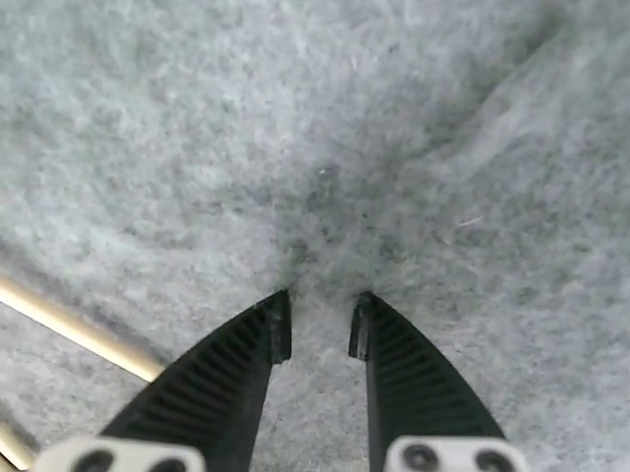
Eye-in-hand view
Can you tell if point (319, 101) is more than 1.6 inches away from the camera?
yes

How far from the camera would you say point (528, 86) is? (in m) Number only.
0.090

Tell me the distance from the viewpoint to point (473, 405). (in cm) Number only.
8.7

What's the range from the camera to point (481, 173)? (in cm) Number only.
9.9

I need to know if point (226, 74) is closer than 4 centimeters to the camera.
no

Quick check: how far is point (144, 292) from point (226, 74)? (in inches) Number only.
2.4

